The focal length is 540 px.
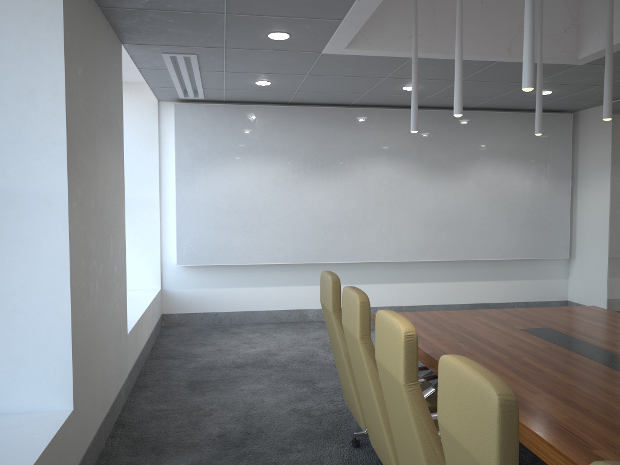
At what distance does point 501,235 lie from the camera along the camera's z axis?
904cm

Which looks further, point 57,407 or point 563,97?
point 563,97

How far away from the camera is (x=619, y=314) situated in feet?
16.4

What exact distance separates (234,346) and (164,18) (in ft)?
14.1

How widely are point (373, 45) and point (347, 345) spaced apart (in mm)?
3326

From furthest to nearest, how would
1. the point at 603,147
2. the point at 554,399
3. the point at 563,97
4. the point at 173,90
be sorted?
the point at 603,147, the point at 563,97, the point at 173,90, the point at 554,399

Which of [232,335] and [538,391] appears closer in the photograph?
[538,391]

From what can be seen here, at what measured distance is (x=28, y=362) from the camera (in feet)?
11.2

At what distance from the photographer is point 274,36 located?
16.3ft

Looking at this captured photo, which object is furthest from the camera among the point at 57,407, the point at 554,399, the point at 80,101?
the point at 80,101

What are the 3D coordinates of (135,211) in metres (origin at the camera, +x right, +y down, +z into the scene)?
(-2.67, -0.32, 8.24)

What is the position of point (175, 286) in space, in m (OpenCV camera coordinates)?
(-2.12, 0.84, 8.43)

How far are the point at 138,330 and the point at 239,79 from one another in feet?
10.8

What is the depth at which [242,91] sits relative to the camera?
7.57 m

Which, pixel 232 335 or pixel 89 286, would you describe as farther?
pixel 232 335

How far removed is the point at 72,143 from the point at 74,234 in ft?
1.97

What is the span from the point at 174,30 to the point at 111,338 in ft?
9.21

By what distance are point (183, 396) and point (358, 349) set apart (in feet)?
9.35

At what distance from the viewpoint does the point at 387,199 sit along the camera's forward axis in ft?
28.5

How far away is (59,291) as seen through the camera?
3.42 metres

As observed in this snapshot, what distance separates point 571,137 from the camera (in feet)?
30.0

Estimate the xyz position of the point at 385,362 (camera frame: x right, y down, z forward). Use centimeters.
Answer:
(36, 62, 256)

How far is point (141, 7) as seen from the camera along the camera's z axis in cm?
431
